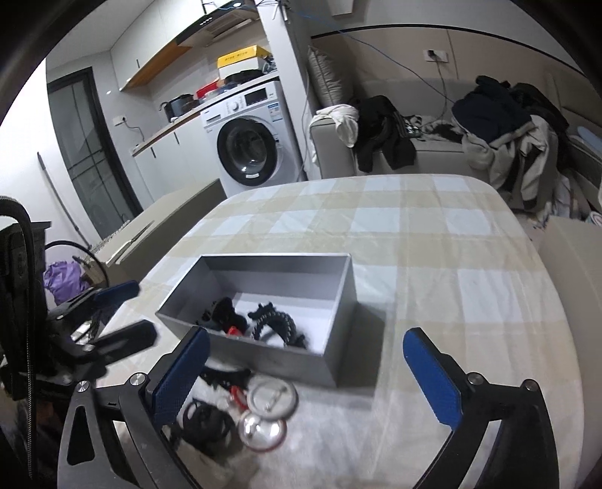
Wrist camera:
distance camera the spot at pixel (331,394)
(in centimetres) 17
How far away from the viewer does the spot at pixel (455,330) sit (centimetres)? 18
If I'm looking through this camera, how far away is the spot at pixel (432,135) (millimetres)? 970
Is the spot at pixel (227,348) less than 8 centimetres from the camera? No.
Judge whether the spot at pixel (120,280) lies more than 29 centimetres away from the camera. Yes.
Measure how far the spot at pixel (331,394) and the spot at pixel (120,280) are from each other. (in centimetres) 56
